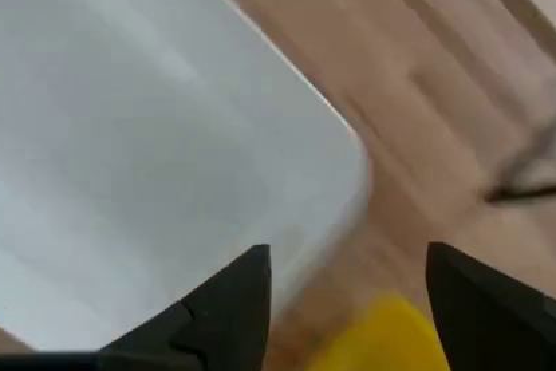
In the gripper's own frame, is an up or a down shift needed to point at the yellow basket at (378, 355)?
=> down
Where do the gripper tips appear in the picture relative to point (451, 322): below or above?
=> above
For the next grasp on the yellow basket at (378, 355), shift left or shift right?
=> right
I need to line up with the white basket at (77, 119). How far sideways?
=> 6.4 in to the left
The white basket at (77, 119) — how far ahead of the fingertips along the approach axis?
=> roughly 6.9 in
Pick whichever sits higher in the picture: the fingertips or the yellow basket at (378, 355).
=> the fingertips
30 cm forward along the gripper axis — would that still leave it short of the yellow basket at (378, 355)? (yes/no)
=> no
